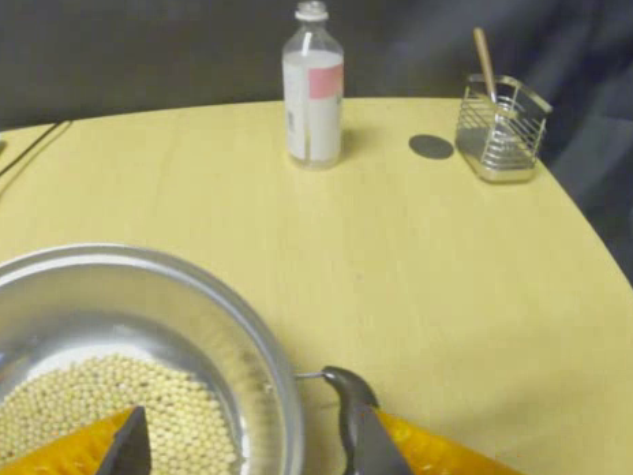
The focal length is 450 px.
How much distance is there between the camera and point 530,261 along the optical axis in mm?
373

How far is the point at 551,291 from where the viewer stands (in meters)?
0.347

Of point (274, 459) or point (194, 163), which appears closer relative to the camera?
point (274, 459)

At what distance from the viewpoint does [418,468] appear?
0.100 meters

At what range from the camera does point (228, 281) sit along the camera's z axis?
1.158 ft

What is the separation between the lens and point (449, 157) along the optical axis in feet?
1.638

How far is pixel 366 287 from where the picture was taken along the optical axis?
0.352 metres

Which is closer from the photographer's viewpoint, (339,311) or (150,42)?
(339,311)

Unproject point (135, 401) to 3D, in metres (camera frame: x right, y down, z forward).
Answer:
(-0.120, 0.129, 0.263)

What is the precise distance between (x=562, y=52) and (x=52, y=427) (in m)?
0.798

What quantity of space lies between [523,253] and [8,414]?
1.506 feet

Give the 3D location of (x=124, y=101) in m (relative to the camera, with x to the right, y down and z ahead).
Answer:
(-0.273, -0.227, 0.566)

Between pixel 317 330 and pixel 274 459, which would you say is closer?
pixel 274 459

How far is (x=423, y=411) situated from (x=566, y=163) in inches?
24.98

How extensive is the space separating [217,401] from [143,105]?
19.64 inches

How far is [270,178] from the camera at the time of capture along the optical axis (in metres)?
0.462

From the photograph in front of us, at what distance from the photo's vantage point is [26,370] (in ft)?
0.868
